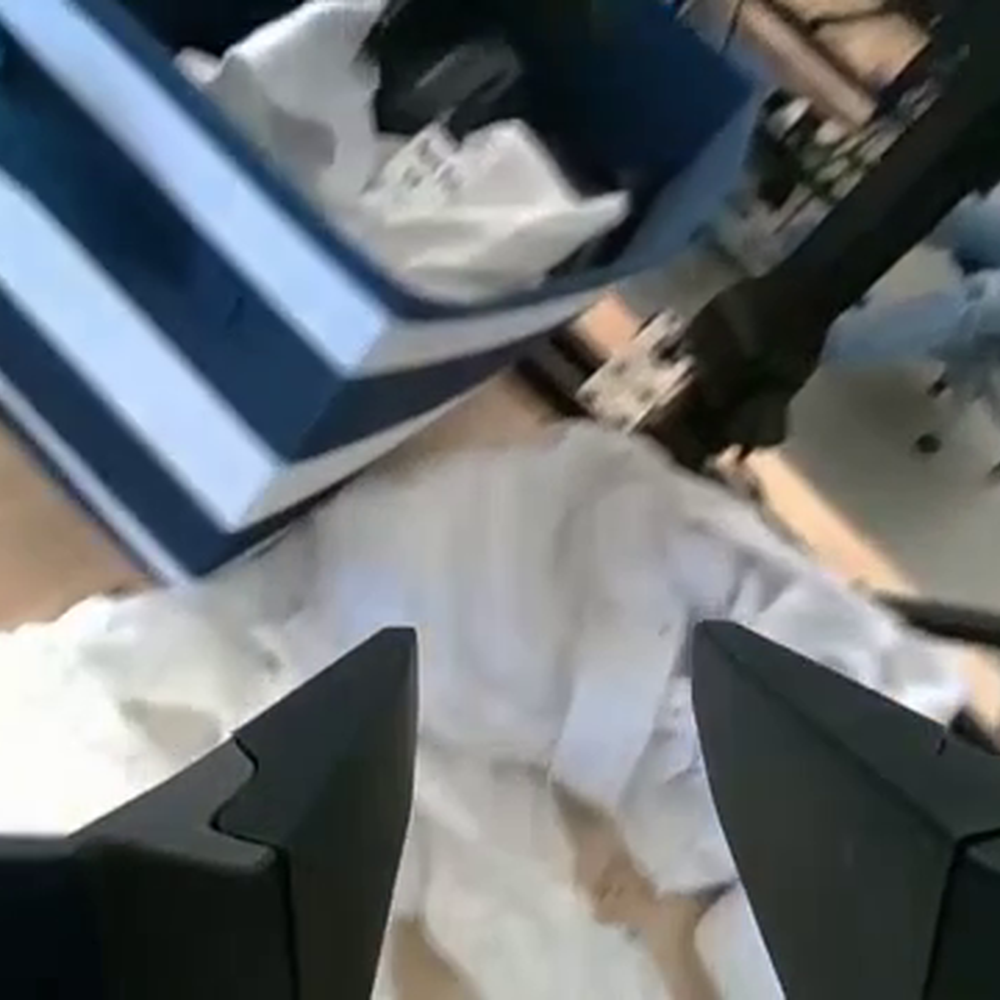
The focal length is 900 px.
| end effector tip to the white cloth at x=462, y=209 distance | 37.6 cm |
